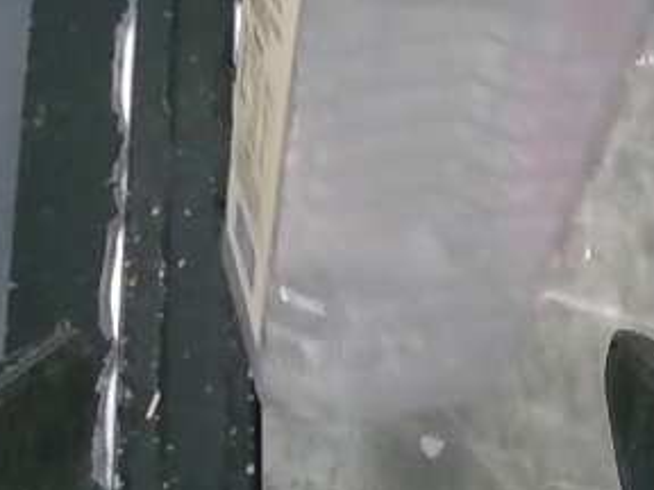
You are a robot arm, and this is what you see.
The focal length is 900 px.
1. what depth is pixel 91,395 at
It's 15.3 cm away.
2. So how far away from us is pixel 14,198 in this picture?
Pixel 14,198 sits about 43.8 cm away.
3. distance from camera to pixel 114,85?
Depth: 44.7 cm.
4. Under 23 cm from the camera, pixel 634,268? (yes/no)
No
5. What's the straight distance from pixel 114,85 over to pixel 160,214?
I get 7.3 cm.
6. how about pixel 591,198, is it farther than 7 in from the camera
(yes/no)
Yes
